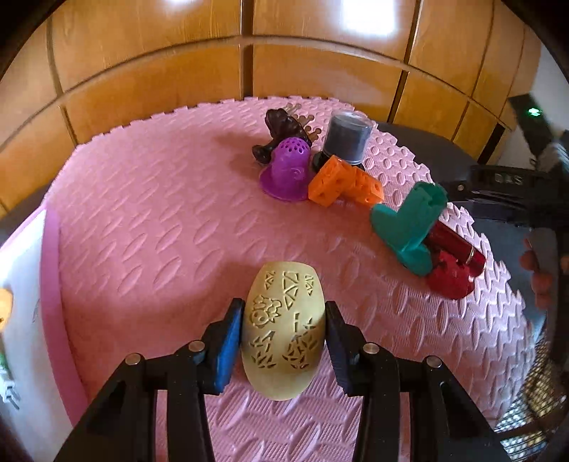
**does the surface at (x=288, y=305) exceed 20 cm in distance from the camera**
nope

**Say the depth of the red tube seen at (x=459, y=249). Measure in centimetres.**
around 14.4 cm

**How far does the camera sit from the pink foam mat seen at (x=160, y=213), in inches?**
around 6.5 in

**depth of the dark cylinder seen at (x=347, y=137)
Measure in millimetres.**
around 173 mm

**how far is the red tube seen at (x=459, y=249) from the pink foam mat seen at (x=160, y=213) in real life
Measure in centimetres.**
around 26.1 cm

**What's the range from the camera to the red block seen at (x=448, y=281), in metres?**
around 0.132 m

